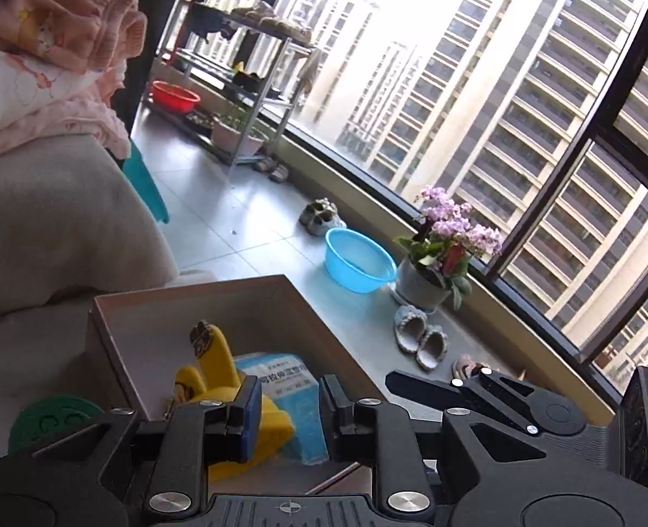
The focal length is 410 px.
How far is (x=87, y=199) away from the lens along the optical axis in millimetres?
276

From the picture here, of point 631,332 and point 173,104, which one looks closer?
point 631,332

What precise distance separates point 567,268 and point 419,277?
86.2 centimetres

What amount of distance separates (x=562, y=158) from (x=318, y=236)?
1245 millimetres

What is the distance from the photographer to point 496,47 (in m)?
1.74

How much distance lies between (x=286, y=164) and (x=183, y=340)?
6.748 feet

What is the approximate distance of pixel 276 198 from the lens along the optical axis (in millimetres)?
2048

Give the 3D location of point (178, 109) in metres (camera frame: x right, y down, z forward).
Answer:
(-0.881, -0.968, 2.285)

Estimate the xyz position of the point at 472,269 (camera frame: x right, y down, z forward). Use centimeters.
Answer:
(73.6, 2.4, 192.0)

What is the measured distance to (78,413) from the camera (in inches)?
7.02

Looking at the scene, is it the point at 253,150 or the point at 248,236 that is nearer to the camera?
the point at 248,236

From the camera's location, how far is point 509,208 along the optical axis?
75.10 inches

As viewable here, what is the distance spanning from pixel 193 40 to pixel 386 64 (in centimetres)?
131.3

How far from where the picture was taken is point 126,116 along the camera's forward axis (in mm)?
858

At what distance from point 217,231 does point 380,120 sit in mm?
1157

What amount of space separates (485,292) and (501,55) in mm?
1207

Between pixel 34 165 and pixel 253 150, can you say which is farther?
pixel 253 150

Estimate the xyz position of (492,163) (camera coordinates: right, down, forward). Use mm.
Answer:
(868, -514, 1911)

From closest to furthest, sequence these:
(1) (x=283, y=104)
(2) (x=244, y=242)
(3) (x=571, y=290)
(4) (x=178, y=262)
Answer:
1. (4) (x=178, y=262)
2. (2) (x=244, y=242)
3. (3) (x=571, y=290)
4. (1) (x=283, y=104)

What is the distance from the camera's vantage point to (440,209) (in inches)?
65.41

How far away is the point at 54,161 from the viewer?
261 millimetres

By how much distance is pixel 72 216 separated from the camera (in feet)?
0.88

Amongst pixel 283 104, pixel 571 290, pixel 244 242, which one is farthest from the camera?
pixel 283 104
